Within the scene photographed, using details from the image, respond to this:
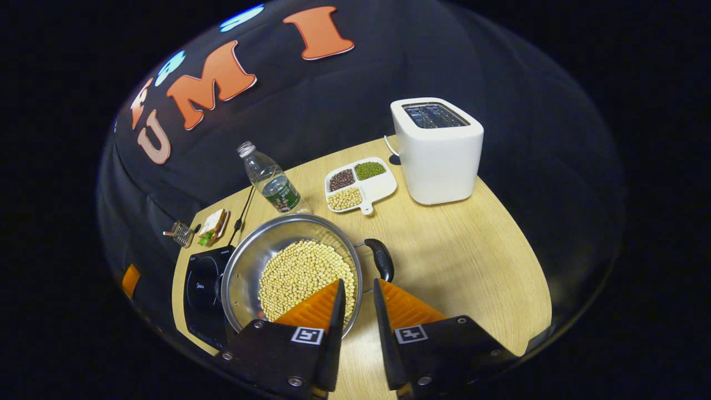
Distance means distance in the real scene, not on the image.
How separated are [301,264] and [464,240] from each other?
274mm

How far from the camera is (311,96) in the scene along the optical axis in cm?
43.8

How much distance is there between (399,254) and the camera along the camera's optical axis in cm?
26.2

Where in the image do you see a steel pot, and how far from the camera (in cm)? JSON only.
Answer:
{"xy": [247, 266], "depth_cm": 28.0}

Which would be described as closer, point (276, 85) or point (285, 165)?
point (276, 85)

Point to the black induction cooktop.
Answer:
[200,289]

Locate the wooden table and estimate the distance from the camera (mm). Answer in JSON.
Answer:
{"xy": [472, 266], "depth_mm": 206}

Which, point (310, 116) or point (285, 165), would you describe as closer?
point (310, 116)

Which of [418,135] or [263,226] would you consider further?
[263,226]

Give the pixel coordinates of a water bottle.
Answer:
(272, 178)

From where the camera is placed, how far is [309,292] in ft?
0.79

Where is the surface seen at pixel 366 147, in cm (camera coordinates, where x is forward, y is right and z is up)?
(52.6, 3.2, 20.1)

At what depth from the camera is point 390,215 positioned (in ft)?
1.05

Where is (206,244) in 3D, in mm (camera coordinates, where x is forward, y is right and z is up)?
(427, -502, -153)

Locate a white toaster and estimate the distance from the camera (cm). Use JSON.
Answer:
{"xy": [439, 150], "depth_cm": 21.2}

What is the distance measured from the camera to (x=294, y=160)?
60.9 cm

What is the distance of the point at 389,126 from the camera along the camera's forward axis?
1.826 ft

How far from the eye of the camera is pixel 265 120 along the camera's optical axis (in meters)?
0.47

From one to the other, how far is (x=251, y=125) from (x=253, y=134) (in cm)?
3.8

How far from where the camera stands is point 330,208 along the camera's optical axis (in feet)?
1.17

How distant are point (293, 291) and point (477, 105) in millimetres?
855

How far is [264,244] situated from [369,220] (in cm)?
21.0
